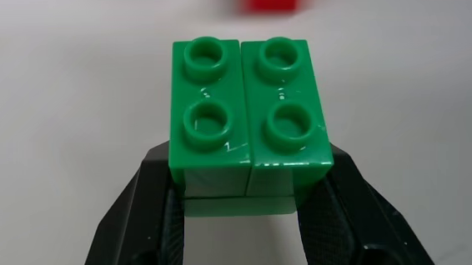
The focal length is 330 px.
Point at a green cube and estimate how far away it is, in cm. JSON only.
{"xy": [210, 152], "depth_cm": 6.8}
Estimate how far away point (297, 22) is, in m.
0.174
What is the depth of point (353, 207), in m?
0.063
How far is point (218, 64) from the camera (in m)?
0.075
